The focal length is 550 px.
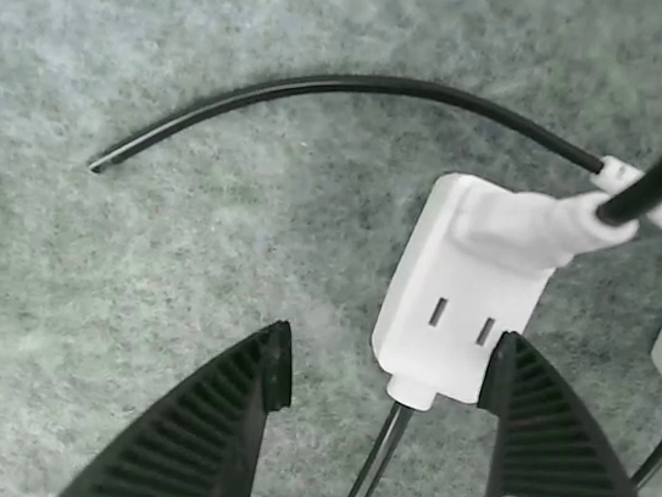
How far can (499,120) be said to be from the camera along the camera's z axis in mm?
132

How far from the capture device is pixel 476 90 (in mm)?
134

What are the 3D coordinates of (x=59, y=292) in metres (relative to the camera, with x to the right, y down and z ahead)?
(-0.073, 0.012, 0.148)

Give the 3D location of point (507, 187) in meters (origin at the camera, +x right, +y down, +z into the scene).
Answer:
(0.045, -0.015, 0.139)

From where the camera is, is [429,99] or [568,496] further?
[429,99]

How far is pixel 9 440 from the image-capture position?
0.159 meters

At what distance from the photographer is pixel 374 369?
0.152 metres

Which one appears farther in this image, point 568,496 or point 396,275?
point 396,275

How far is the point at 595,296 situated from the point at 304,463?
9.4cm

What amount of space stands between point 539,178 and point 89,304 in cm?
12.2

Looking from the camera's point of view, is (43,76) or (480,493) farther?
(480,493)

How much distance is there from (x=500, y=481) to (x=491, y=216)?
4.8cm

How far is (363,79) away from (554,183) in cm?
5.5

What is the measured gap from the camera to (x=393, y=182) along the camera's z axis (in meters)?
0.139

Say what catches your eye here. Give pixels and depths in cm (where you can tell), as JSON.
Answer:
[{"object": "thin black cable", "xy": [337, 83]}, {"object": "white plug", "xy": [532, 224], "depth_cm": 9.8}]

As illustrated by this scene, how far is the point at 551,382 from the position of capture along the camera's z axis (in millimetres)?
106

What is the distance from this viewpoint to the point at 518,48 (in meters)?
0.131

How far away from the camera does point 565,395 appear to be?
10.2 cm
